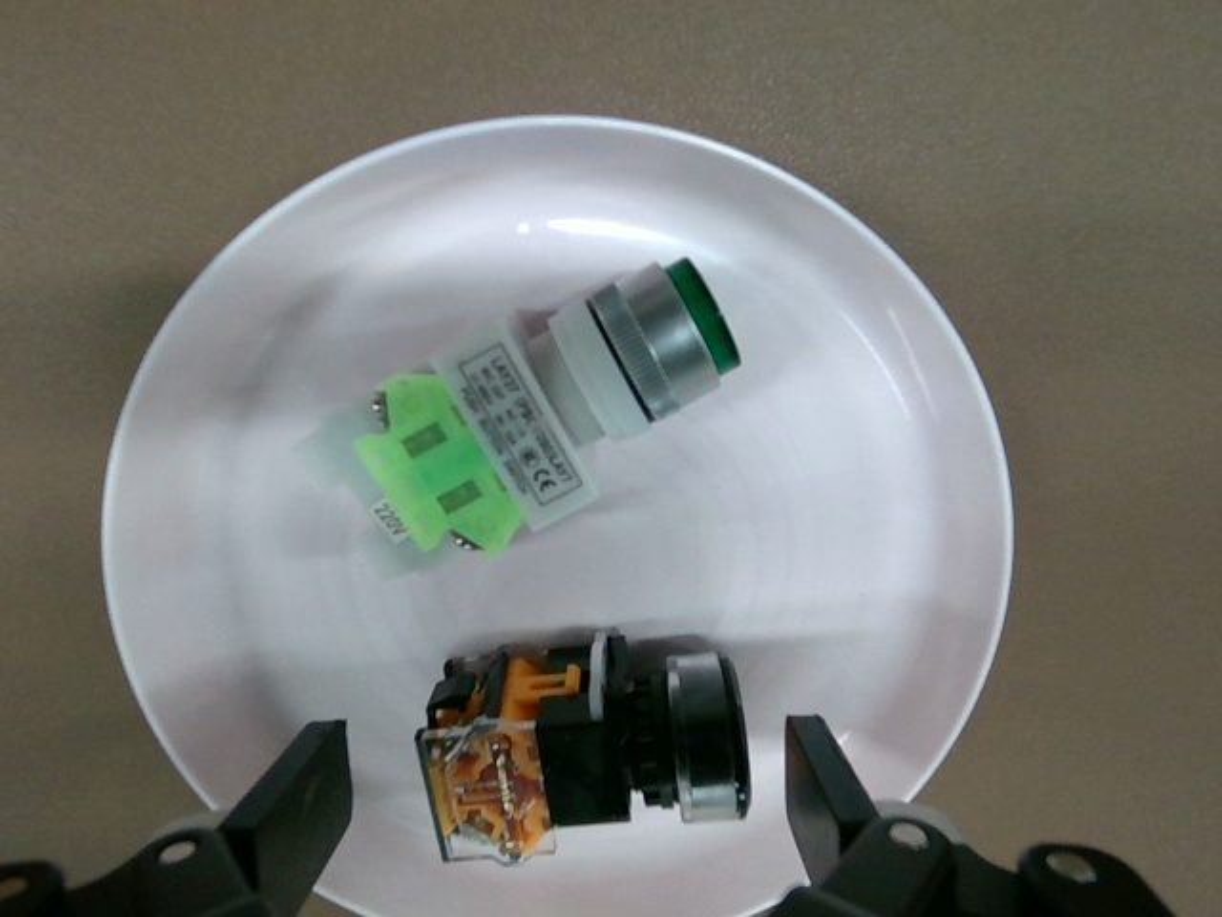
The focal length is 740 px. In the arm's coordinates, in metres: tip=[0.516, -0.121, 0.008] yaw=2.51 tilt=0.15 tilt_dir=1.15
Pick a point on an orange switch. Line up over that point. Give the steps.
Orange switch: pixel (573, 755)
Going straight down, the gripper lands at: (566, 730)
Gap right in the picture ≈ 0.001 m
Gap up in the picture ≈ 0.005 m (as if seen from straight overhead; perspective puts the point's pixel below the landing spot)
Picture right, in the arm's axes = (cos(yaw), sin(yaw)) = (cos(2.51), sin(2.51)) = (-0.807, 0.590)
Picture up, in the arm's axes = (-sin(yaw), cos(yaw)) = (-0.590, -0.807)
Move = gap right × picture right + gap up × picture up = 0.001 × (-0.807, 0.590) + 0.005 × (-0.590, -0.807) = (-0.004, -0.003) m
Target = tip + move = (0.516, -0.121) + (-0.004, -0.003) = (0.512, -0.124) m
Distance to move = √((-0.004)² + (-0.003)²) = 0.005 m
Lined up before moving (within 0.02 m)? 0.005 < 0.02, so yes
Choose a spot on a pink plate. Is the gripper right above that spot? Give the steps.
Pink plate: pixel (898, 440)
Going straight down, the gripper lands at: (566, 730)
Gap right in the picture ≈ 0.072 m
Gap up in the picture ≈ 0.063 m
Picture right, in the arm's axes = (cos(yaw), sin(yaw)) = (cos(2.51), sin(2.51)) = (-0.807, 0.590)
Picture up, in the arm's axes = (-sin(yaw), cos(yaw)) = (-0.590, -0.807)
Move = gap right × picture right + gap up × picture up = 0.072 × (-0.807, 0.590) + 0.063 × (-0.590, -0.807) = (-0.095, -0.008) m
Target = tip + move = (0.516, -0.121) + (-0.095, -0.008) = (0.421, -0.129) m
Distance to move = √((-0.095)² + (-0.008)²) = 0.095 m
Lined up (within 0.02 m)? 0.095 ≥ 0.02, so no
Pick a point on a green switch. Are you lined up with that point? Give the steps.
Green switch: pixel (545, 421)
Going straight down, the gripper lands at: (566, 730)
Gap right in the picture ≈ -0.002 m
Gap up in the picture ≈ 0.073 m
Picture right, in the arm's axes = (cos(yaw), sin(yaw)) = (cos(2.51), sin(2.51)) = (-0.807, 0.590)
Picture up, in the arm's axes = (-sin(yaw), cos(yaw)) = (-0.590, -0.807)
Move = gap right × picture right + gap up × picture up = -0.002 × (-0.807, 0.590) + 0.073 × (-0.590, -0.807) = (-0.041, -0.060) m
Target = tip + move = (0.516, -0.121) + (-0.041, -0.060) = (0.475, -0.181) m
Distance to move = √((-0.041)² + (-0.060)²) = 0.073 m
Lined up (within 0.02 m)? 0.073 ≥ 0.02, so no
